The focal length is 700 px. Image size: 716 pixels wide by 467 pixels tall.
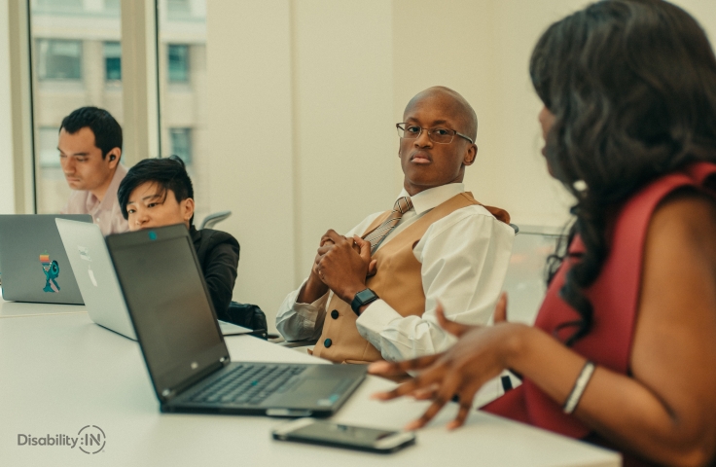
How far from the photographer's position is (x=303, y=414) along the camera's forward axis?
104 cm

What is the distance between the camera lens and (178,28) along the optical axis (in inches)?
178

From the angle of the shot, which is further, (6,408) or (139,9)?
(139,9)

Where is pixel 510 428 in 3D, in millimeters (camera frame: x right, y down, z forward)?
(216, 277, 987)

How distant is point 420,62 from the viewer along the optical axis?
3738mm

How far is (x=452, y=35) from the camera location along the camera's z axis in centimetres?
372

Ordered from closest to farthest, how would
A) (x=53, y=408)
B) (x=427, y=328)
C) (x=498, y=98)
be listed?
(x=53, y=408), (x=427, y=328), (x=498, y=98)

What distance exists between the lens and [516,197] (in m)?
3.51

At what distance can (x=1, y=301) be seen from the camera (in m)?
2.56

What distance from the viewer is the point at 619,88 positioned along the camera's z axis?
975 millimetres

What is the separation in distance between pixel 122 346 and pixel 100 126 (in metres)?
1.90

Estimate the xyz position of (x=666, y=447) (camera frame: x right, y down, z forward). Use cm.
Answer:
(39, 27, 88)

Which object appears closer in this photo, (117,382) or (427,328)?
(117,382)

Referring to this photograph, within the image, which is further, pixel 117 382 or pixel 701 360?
pixel 117 382

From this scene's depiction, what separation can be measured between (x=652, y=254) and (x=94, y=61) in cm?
438

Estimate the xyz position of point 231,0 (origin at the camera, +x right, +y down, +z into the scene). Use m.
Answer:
(-0.66, -1.22, 3.64)

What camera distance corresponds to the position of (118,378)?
140 cm

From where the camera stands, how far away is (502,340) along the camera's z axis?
3.05ft

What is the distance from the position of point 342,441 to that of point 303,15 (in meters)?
3.13

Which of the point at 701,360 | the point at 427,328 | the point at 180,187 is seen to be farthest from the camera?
the point at 180,187

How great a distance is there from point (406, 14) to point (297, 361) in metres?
2.70

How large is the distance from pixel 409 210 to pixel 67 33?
11.1 feet

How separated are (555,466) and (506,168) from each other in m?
2.89
